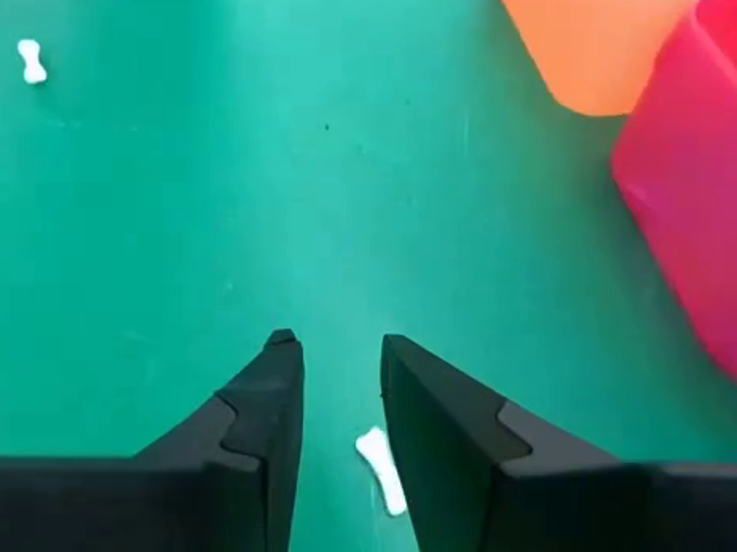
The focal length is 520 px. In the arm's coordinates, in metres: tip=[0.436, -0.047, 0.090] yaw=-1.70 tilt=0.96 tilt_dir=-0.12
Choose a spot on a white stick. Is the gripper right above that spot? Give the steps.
White stick: pixel (382, 471)
Spot straight below the gripper: (328, 451)
Offset right in the image ≈ 0.017 m
Offset up in the image ≈ -0.006 m
Image right, in the arm's axes = (cos(yaw), sin(yaw)) = (cos(-1.70), sin(-1.70)) = (-0.129, -0.992)
Image up, in the arm's axes = (-sin(yaw), cos(yaw)) = (0.992, -0.129)
Move = offset right × image right + offset up × image up = 0.017 × (-0.129, -0.992) + (-0.006) × (0.992, -0.129) = (-0.008, -0.016) m
New position = tip + move = (0.436, -0.047) + (-0.008, -0.016) = (0.428, -0.063) m
Distance to move = √((-0.008)² + (-0.016)²) = 0.018 m
Lined up (within 0.02 m)? 0.018 < 0.02, so yes
